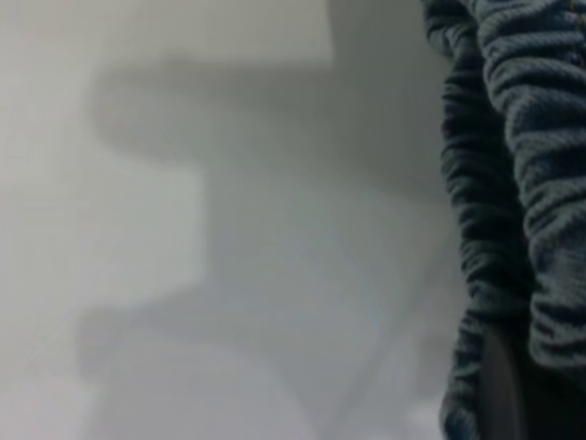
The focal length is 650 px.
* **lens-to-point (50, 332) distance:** 20 centimetres
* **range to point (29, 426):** 21 centimetres
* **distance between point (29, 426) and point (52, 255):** 5 centimetres
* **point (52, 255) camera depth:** 20 centimetres
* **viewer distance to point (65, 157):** 20 centimetres
